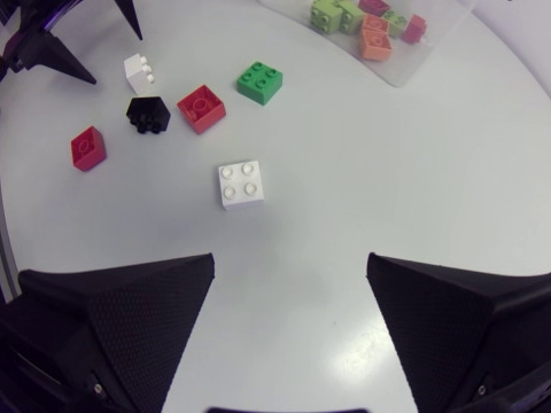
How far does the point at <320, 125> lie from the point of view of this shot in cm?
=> 23.0
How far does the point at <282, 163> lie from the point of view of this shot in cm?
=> 22.1
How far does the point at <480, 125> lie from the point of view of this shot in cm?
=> 23.9
